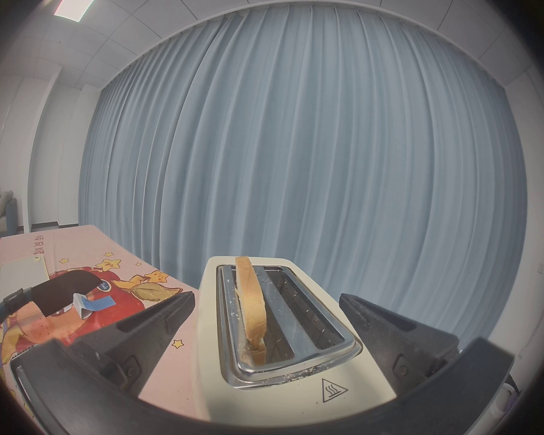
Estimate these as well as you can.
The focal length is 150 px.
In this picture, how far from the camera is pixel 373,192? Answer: roughly 25.4 inches
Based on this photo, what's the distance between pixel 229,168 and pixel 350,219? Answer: roughly 27.2 inches
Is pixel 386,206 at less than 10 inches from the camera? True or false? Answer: false
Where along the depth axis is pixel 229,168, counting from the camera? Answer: roughly 32.2 inches
